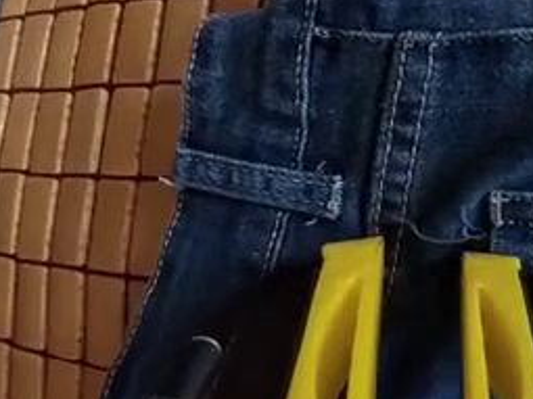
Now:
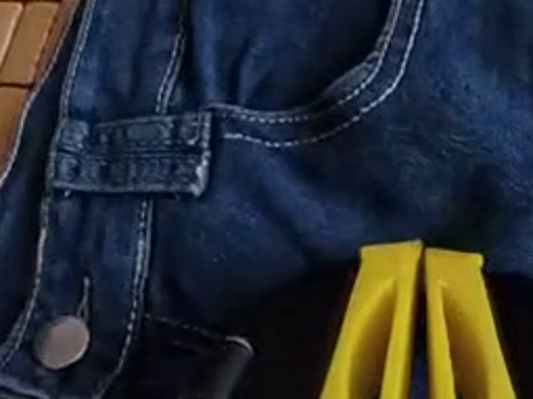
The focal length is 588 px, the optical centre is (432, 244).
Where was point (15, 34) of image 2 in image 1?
[51, 43]
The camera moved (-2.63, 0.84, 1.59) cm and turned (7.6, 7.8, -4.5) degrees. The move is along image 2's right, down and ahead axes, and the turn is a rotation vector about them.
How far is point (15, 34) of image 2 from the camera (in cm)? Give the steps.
Same point in image 1: (51, 43)
Lens distortion: too large to triangulate
Depth by eye ≈ 19.3 cm
